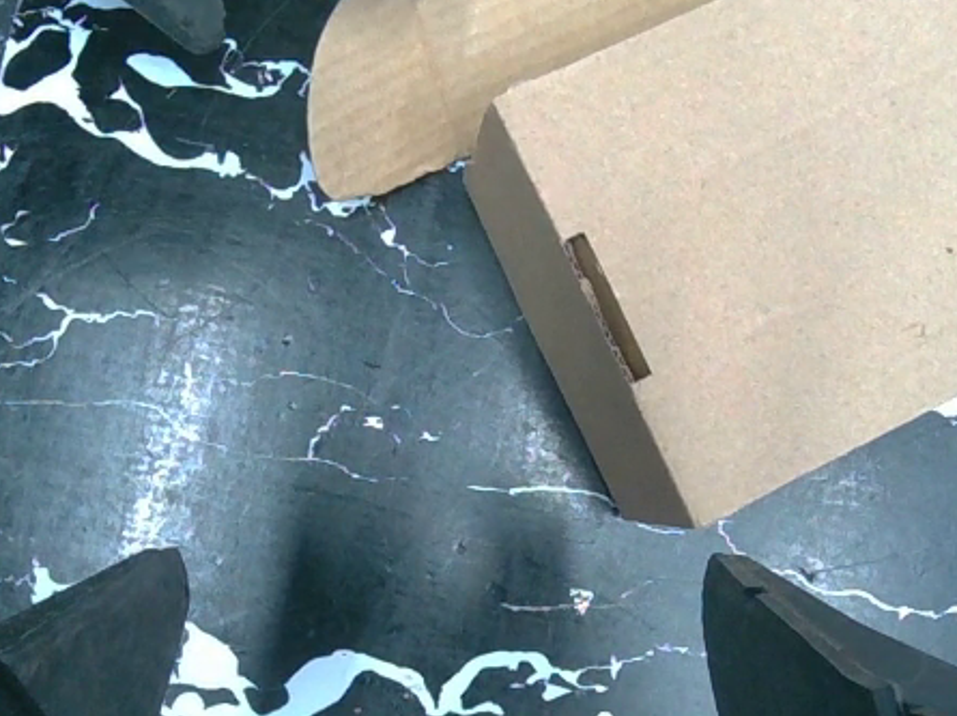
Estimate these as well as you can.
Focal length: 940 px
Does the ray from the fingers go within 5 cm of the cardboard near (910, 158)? no
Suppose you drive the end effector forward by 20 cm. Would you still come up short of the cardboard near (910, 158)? no
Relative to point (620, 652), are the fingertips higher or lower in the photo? higher
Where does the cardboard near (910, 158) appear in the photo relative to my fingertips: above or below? above
